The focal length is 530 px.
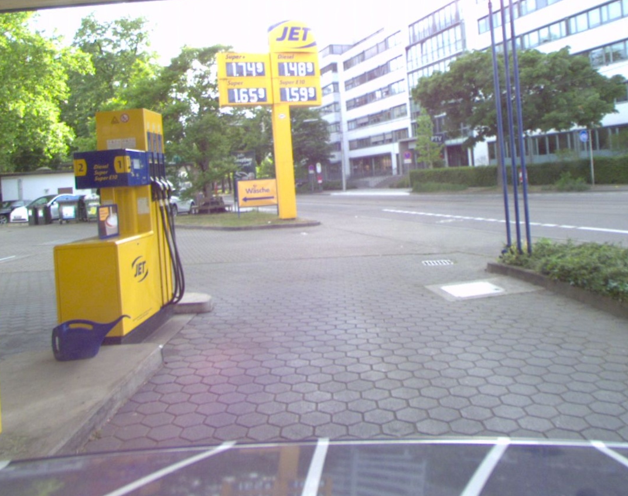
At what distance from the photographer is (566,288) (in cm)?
647

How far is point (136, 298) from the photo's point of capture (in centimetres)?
521

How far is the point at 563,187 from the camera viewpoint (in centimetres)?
3007

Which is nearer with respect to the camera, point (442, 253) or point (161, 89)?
point (442, 253)

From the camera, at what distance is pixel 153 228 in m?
5.81

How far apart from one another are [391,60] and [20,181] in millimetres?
47573

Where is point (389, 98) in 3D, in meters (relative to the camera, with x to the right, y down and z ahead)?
(10.14, -19.93, 68.83)

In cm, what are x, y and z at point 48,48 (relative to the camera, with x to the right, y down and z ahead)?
(-1759, -1326, 3419)

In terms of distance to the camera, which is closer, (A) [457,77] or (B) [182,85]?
(B) [182,85]

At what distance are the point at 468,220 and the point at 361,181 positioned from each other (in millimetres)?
52122

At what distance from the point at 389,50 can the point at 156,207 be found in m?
67.3

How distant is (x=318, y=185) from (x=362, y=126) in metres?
11.5

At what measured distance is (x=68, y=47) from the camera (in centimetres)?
3808

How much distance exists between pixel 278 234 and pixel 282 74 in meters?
6.56

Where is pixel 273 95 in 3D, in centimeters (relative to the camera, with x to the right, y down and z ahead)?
(-156, -600, 2025)

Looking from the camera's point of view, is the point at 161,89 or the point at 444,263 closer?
the point at 444,263

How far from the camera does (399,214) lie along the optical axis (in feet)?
77.9

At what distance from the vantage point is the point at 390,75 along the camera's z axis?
6763cm

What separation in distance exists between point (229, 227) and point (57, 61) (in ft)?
86.3

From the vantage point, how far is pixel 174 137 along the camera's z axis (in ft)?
79.4

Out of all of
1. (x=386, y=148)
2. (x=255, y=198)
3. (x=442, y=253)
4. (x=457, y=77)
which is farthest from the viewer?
(x=386, y=148)

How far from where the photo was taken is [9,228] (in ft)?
91.5

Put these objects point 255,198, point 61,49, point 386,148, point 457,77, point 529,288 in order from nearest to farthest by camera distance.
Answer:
point 529,288 < point 255,198 < point 457,77 < point 61,49 < point 386,148
